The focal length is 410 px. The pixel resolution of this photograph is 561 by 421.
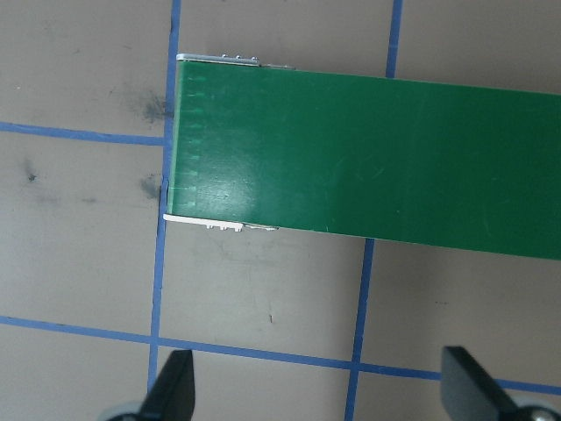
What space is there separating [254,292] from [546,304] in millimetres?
325

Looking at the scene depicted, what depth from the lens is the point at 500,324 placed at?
1.481 ft

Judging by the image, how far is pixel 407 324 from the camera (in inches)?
18.12

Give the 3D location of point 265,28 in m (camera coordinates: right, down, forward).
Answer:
(-0.022, -0.197, 0.445)

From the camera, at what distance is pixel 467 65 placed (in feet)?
1.414

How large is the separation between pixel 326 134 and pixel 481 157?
0.471 feet

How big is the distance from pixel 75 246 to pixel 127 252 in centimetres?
6.5

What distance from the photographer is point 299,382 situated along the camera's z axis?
47.6 cm

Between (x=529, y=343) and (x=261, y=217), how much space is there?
334 millimetres

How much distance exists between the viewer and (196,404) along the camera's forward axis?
48.9 cm

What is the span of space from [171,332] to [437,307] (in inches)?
12.26

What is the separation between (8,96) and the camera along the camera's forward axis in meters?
0.476

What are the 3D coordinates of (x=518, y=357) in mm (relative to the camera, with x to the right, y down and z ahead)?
(261, 168, 453)

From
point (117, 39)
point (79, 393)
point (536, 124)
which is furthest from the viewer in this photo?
point (79, 393)

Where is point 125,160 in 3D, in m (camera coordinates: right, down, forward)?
(-0.186, -0.055, 0.471)

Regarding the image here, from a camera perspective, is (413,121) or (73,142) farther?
(73,142)

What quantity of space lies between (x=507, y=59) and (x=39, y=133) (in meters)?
0.532

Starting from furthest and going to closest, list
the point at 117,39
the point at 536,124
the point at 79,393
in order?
the point at 79,393 → the point at 117,39 → the point at 536,124

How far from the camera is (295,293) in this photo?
0.468 m

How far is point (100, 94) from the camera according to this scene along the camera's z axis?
1.533 feet

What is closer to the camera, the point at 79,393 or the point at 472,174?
the point at 472,174

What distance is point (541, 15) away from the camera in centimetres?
42.0

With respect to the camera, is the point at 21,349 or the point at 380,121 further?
the point at 21,349
